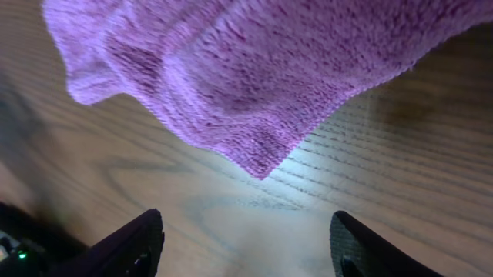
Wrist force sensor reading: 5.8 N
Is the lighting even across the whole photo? No, the middle of the surface is brighter, while parts of the left and right sides are darker.
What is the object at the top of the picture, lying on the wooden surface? It is a piece of purple fabric that looks like a fuzzy cloth or towel.
in gripper frame, up/down to the fabric at pixel (260, 146), in centimetres? up: 1.0
What is the forward (approach-axis) distance from the jaw tips to the fabric at pixel (260, 146), in centimetres? Digits only. 5.0
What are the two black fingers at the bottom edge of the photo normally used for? Gripping and holding objects
how far left or right do the fingers have to go to be in line with the fabric at pixel (260, 146)
I need it in centimetres. right: 0.9
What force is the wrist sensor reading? The wrist force sensor reads 5.8 N.
